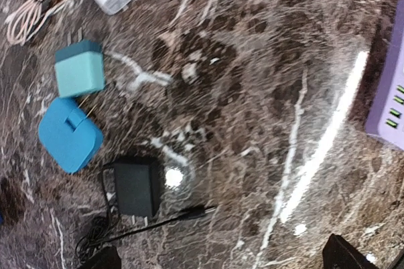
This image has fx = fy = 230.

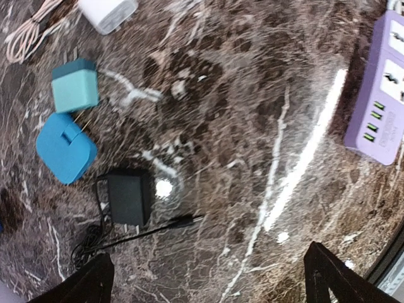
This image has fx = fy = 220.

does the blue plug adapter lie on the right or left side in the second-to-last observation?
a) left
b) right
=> a
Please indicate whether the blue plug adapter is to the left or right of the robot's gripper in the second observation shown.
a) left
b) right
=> a
